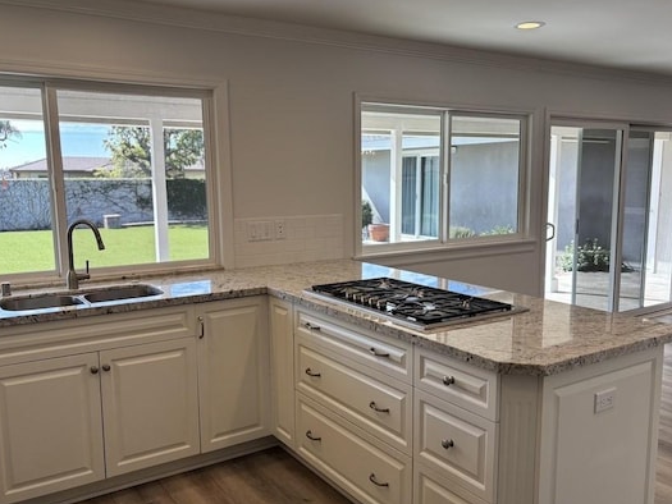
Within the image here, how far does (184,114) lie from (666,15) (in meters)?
2.79

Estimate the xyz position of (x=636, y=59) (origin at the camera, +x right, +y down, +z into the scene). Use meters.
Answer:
(2.39, -1.53, 4.66)

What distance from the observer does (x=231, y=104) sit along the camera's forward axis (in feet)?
11.2

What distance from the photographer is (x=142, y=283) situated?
3.13m

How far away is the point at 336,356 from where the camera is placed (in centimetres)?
257

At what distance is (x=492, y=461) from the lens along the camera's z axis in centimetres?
181

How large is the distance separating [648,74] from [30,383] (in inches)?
217

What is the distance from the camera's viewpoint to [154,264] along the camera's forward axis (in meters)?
3.36

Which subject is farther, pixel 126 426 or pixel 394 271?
pixel 394 271

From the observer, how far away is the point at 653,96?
5.56m

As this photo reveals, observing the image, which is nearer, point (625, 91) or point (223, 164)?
point (223, 164)

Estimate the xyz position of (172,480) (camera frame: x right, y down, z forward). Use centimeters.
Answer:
(-81, 113, 289)

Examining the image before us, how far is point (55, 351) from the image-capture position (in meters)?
2.53

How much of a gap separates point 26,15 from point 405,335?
7.74ft

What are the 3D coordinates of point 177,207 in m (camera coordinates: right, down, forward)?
(-0.92, -0.26, 3.43)

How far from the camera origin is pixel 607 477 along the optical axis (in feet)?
6.40

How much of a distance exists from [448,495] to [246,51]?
2.61 meters

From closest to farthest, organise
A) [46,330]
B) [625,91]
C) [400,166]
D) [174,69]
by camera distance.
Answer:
[46,330], [174,69], [400,166], [625,91]

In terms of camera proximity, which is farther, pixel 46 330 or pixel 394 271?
pixel 394 271

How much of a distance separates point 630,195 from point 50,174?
509 centimetres

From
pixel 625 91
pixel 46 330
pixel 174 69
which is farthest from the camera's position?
pixel 625 91

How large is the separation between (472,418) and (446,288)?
107cm

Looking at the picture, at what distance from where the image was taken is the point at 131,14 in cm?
306
